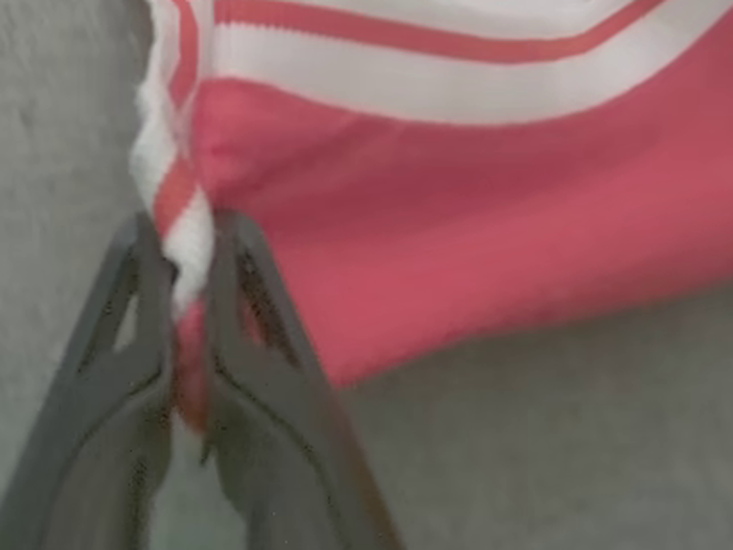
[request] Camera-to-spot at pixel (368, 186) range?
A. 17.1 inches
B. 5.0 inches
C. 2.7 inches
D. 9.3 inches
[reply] B
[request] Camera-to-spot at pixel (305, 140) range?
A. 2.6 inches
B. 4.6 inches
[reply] B
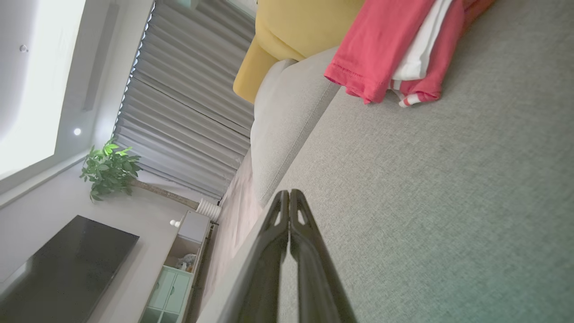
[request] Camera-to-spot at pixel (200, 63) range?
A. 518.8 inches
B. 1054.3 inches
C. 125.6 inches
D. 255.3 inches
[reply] C
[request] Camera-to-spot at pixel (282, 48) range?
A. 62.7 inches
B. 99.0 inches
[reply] A
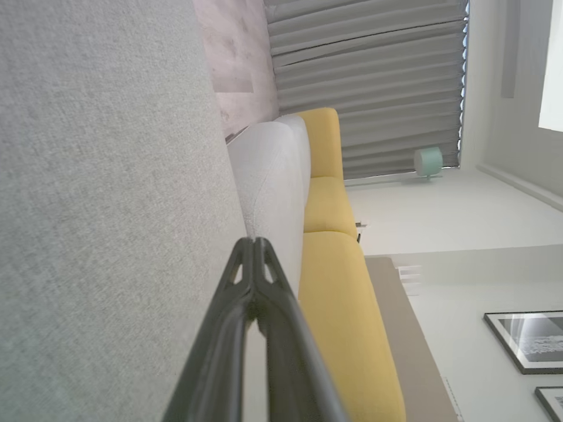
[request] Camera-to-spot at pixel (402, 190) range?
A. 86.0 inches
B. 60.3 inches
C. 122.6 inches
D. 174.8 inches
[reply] C
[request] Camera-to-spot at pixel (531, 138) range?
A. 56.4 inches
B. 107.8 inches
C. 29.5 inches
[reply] B
